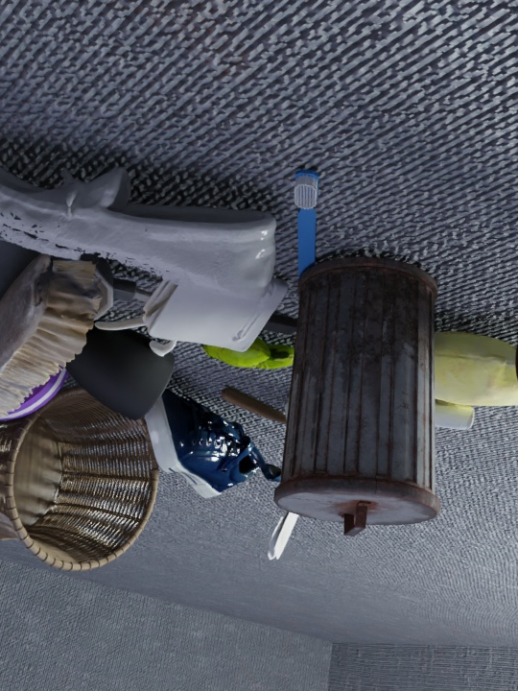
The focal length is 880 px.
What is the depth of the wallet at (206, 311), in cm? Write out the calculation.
Edges: (144, 308), (278, 306)
True size parallel to the image plane ~ 11.6 cm
Size in the image = sqrt((278 - 144)**2 + (308 - 306)**2) = 134 px
Distance from the camera = focal length * true size / size in the image = 880 * 11.6 / 134 = 76.2 cm
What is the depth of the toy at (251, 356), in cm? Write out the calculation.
Edges: (204, 352), (294, 352)
True size parallel to the image plane ~ 9.1 cm
Size in the image = 294 - 204 = 90 px
Distance from the camera = focal length * true size / size in the image = 880 * 9.1 / 90 = 89.0 cm
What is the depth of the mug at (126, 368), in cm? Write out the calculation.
Edges: (86, 337), (165, 388)
True size parallel to the image plane ~ 9.8 cm
Size in the image = sqrt((165 - 86)**2 + (388 - 337)**2) = 94 px
Distance from the camera = focal length * true size / size in the image = 880 * 9.8 / 94 = 91.7 cm
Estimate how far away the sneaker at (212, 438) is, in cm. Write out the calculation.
Edges: (156, 400), (277, 480)
True size parallel to the image plane ~ 18.4 cm
Size in the image = sqrt((277 - 156)**2 + (480 - 400)**2) = 145 px
Distance from the camera = focal length * true size / size in the image = 880 * 18.4 / 145 = 111.7 cm
